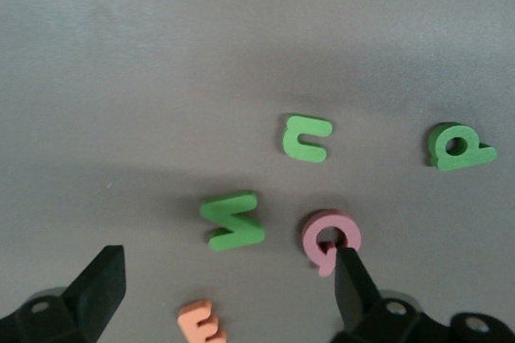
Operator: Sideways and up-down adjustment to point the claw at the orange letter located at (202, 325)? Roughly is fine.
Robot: 0.02 m to the left, 0.06 m down.
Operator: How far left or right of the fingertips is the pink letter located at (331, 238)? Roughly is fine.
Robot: 0.06 m to the right.
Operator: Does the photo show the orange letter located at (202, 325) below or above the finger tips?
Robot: Below.
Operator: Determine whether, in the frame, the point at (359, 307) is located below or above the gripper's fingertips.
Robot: Below.
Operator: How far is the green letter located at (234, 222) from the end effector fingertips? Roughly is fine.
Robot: 0.04 m.
